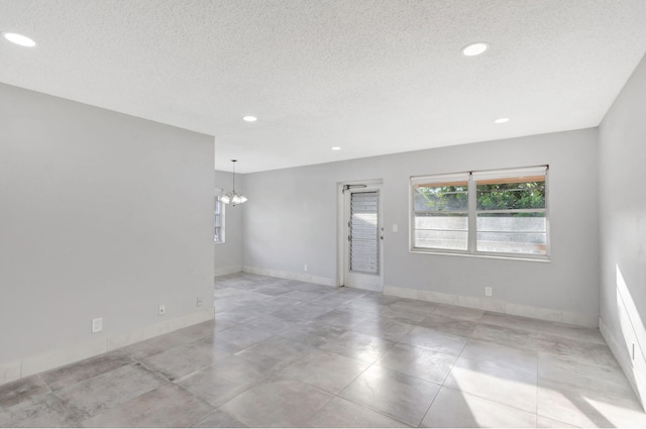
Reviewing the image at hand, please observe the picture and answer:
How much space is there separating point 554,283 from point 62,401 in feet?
17.8

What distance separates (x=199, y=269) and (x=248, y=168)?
131 inches

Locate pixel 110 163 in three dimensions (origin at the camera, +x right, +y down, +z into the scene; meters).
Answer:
(-2.28, -0.55, 3.31)

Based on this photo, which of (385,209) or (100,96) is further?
(385,209)

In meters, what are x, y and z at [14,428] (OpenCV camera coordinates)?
(-2.07, 1.44, 2.07)

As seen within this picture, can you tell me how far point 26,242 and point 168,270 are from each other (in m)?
1.36

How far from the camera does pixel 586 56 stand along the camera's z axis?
2197mm

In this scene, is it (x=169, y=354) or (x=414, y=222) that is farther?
(x=414, y=222)

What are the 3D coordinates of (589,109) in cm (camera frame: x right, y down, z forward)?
(280, -110, 325)

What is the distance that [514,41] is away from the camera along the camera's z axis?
6.66 ft

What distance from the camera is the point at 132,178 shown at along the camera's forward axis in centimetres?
349

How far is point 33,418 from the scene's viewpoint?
218 cm

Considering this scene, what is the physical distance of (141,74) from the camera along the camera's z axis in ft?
8.21

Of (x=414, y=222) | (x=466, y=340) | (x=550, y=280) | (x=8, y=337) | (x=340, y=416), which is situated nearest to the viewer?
(x=340, y=416)

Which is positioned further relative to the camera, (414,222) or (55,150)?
(414,222)

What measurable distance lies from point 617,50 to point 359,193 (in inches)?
169

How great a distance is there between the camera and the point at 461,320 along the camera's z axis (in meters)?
4.18

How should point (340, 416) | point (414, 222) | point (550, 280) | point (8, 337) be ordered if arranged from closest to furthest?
1. point (340, 416)
2. point (8, 337)
3. point (550, 280)
4. point (414, 222)

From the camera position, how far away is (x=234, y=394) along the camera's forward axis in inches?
97.0

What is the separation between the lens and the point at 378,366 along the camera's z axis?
9.51 ft

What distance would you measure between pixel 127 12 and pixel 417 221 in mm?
4722

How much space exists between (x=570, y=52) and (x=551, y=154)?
2423 mm

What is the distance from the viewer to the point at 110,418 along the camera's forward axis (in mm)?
2174
